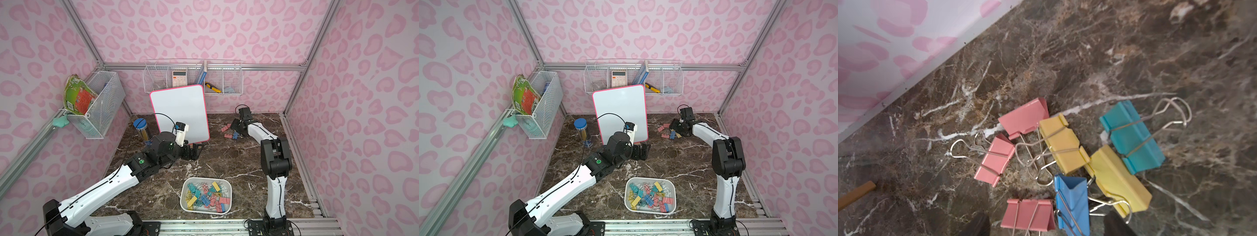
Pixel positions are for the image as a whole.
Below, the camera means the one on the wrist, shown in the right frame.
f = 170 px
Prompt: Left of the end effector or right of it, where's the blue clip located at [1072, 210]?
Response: right

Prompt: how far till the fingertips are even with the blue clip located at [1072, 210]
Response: 2.9 cm

